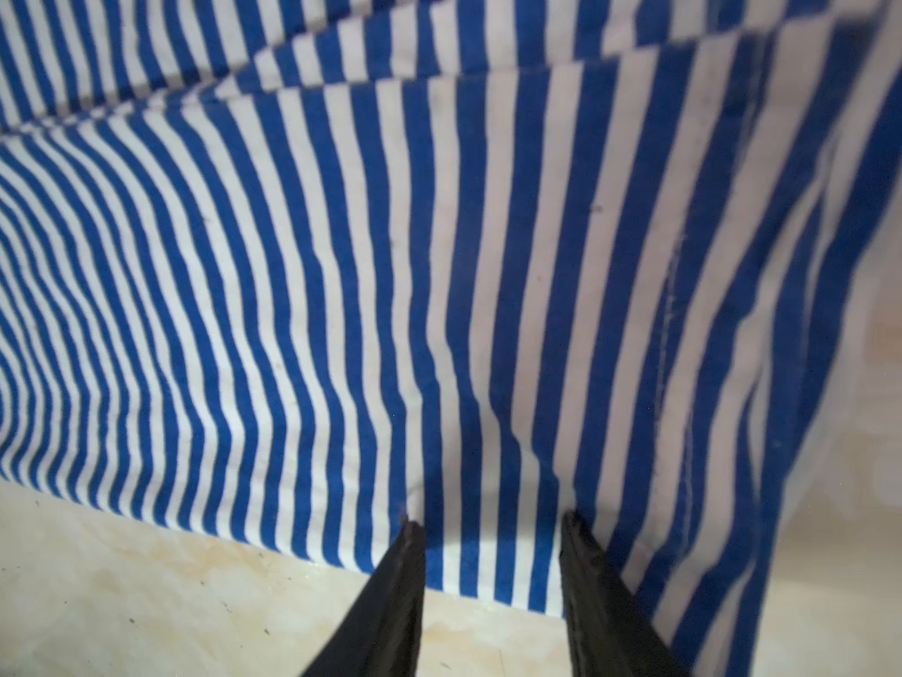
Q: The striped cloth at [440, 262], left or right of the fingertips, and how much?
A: Best guess: 0.013 m left.
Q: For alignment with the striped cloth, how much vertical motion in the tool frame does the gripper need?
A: About 0.063 m up.
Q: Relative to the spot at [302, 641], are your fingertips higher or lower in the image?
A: The fingertips are higher in the image.
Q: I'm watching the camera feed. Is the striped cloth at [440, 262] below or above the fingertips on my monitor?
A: The striped cloth at [440, 262] appears above the fingertips in the picture.
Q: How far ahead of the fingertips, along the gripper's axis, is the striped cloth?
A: The striped cloth: 0.017 m.
